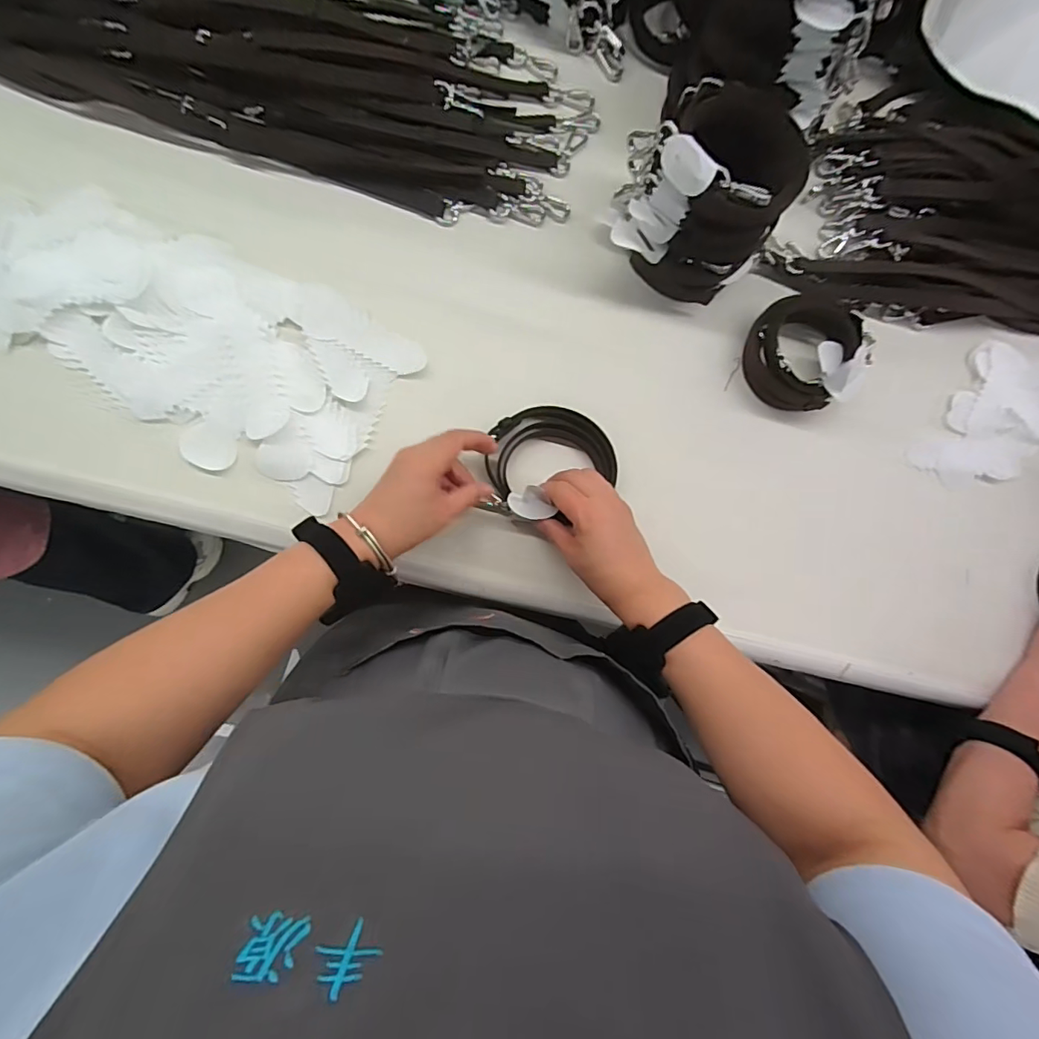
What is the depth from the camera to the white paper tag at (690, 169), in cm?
40.4
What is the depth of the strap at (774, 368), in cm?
51.7
